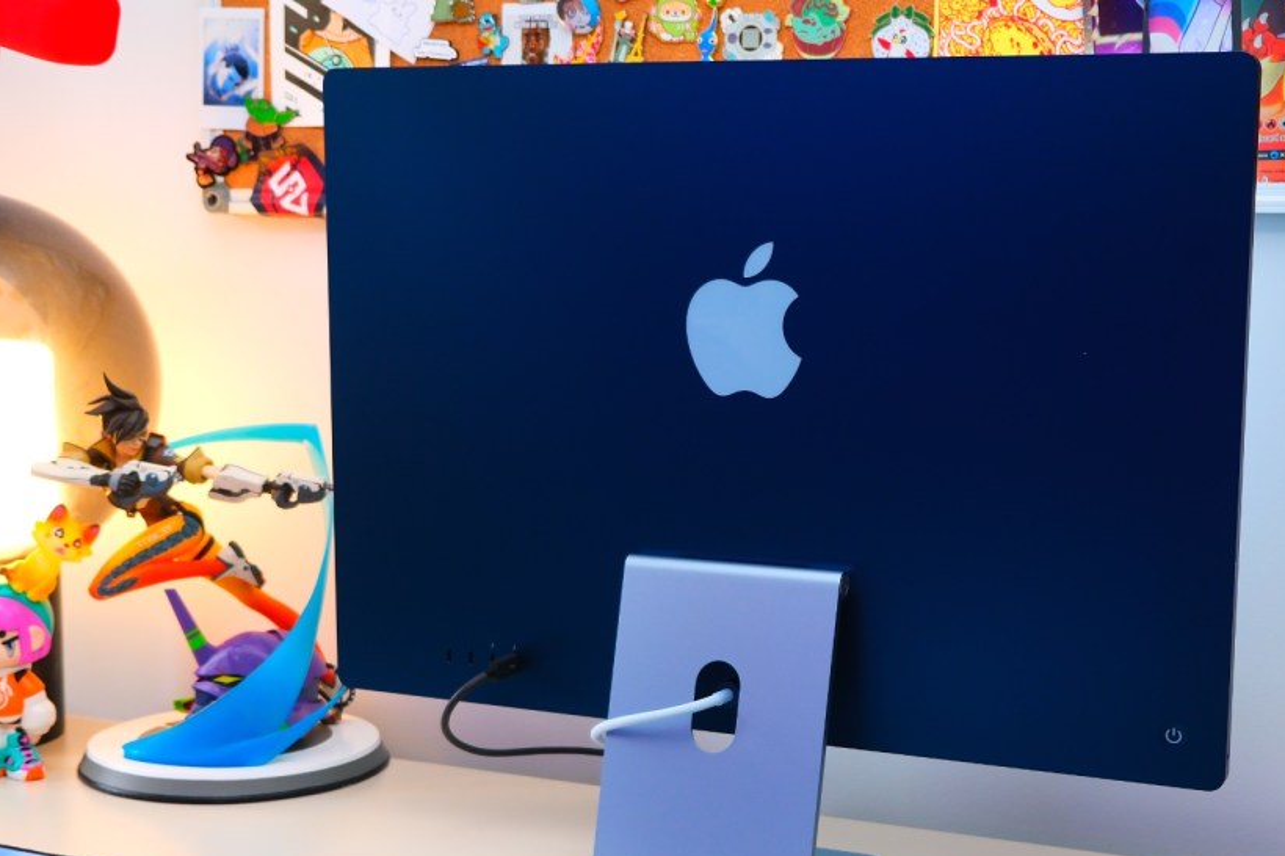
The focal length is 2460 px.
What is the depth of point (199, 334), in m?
1.892
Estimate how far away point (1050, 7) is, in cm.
162.0
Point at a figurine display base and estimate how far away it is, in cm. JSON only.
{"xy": [235, 784], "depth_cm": 162.4}
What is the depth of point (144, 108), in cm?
189.4
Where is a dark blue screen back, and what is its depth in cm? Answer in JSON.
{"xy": [890, 425], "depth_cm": 140.0}
